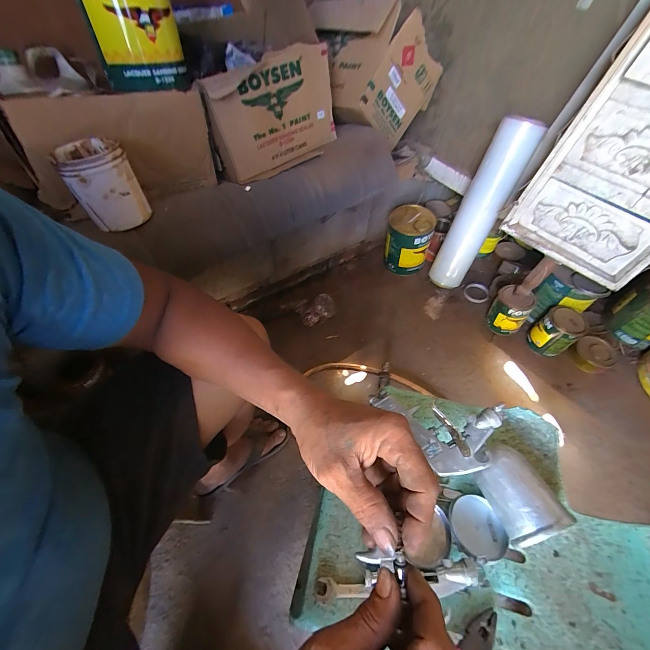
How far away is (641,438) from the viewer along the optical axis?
0.807m

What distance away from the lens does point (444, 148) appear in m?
1.056

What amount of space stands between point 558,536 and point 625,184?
725 mm

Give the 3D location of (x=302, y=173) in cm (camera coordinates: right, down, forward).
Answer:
(-5.4, -37.2, 74.5)

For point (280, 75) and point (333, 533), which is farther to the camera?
point (280, 75)

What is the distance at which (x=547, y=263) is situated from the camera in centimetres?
81.9

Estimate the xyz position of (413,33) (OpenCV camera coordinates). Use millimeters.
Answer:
(239, -788, 819)

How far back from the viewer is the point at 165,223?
62.5cm

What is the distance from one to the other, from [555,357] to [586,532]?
67.2cm

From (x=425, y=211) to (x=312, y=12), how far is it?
72.4cm

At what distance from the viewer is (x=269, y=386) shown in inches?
11.68

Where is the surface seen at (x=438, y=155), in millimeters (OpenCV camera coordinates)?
(405, -606, 1083)

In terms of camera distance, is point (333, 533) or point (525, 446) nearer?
point (333, 533)

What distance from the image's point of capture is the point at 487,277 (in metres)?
1.167

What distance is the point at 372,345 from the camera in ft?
3.236

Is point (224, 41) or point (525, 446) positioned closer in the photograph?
point (525, 446)

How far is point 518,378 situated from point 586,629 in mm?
653

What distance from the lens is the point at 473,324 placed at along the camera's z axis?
1036mm

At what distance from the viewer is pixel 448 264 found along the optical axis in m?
1.067

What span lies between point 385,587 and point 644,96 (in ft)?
3.015

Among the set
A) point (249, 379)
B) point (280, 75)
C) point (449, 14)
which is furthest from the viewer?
point (449, 14)

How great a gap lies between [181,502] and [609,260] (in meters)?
1.012

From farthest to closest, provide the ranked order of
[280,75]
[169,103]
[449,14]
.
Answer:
[449,14] → [280,75] → [169,103]
